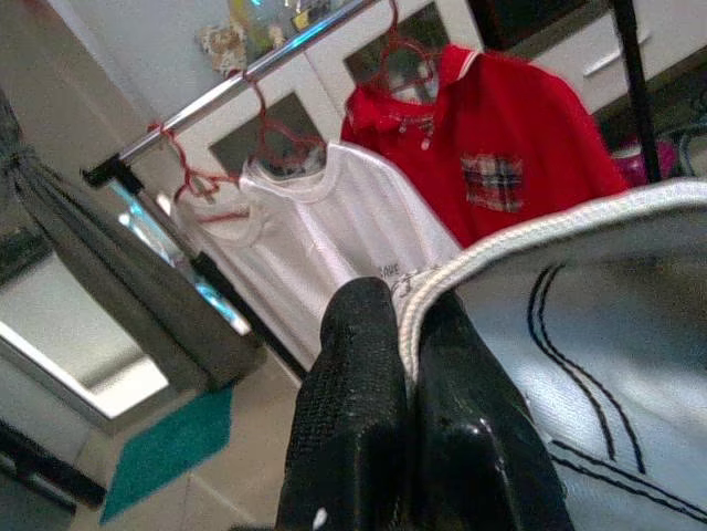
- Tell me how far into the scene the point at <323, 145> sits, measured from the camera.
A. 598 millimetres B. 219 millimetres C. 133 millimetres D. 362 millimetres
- A.
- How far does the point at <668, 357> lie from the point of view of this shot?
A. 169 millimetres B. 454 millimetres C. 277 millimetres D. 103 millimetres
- D.
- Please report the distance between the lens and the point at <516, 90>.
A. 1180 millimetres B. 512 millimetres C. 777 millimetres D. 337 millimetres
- B.
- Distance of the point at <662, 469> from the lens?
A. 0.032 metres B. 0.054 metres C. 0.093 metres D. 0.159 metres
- C.
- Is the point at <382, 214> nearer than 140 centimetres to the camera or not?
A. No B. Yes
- B.
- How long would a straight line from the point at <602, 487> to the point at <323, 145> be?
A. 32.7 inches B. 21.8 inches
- B.
